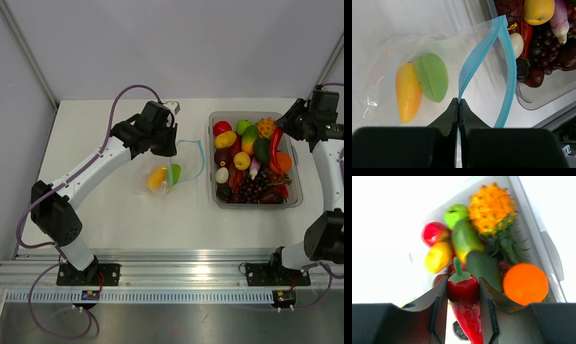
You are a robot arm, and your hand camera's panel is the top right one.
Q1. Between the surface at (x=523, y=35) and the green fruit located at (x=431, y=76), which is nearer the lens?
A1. The green fruit located at (x=431, y=76)

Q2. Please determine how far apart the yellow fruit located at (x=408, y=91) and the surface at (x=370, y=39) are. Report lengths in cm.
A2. About 13.5 cm

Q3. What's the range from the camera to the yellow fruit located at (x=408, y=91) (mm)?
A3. About 272 mm

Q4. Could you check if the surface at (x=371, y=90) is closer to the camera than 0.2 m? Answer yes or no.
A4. No

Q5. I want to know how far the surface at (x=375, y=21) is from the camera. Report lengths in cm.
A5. About 28.7 cm

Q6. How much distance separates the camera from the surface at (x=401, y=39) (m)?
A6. About 0.305 m

